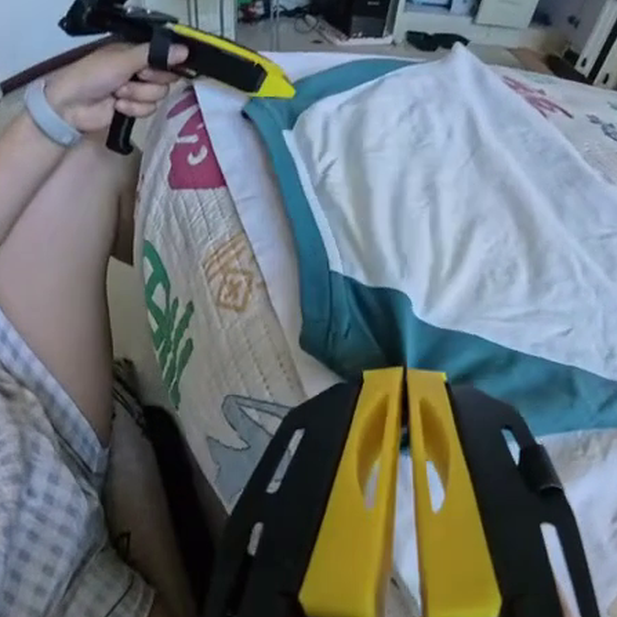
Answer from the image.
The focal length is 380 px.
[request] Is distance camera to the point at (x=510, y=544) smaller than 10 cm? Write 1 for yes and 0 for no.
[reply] 1
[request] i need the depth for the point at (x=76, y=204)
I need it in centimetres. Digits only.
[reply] 40.1
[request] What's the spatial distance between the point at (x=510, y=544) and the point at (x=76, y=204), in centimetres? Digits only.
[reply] 48.5
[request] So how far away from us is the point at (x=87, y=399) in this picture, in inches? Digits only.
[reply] 18.5
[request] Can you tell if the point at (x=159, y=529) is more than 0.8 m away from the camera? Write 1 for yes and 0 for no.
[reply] 0
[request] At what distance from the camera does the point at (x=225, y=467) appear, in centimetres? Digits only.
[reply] 25.5
